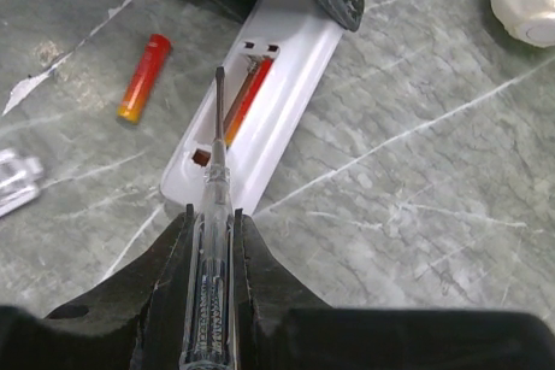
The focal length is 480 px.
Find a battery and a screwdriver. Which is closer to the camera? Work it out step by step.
Battery: at (158, 47), depth ~ 22.4 cm
Screwdriver: at (206, 360), depth ~ 9.9 cm
Depths: 9.9 < 22.4
Closer to the camera: screwdriver
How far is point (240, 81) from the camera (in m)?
0.21
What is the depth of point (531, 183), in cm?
29.7
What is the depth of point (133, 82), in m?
0.22
